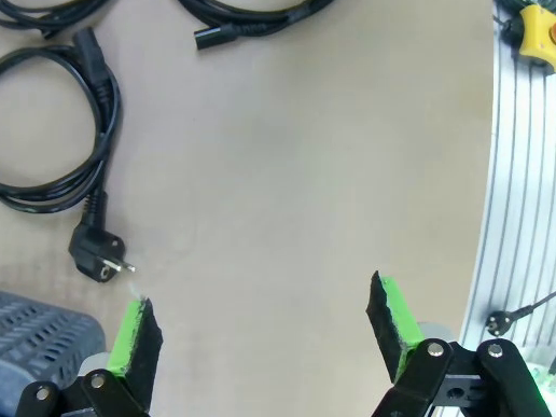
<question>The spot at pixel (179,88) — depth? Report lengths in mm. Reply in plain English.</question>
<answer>Looking through the camera, the spot at pixel (179,88) is about 286 mm away.</answer>
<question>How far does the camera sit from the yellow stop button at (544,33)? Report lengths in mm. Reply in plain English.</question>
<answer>Along the camera's viewing axis, the yellow stop button at (544,33) is 403 mm out.</answer>
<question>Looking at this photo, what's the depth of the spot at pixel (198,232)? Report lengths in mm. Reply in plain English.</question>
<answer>From the viewpoint of this photo, the spot at pixel (198,232) is 294 mm away.</answer>
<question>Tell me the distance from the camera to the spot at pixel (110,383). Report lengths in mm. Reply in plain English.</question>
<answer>The distance from the camera to the spot at pixel (110,383) is 86 mm.</answer>
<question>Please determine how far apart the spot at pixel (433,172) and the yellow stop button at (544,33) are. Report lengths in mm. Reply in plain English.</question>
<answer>The spot at pixel (433,172) and the yellow stop button at (544,33) are 324 mm apart.</answer>
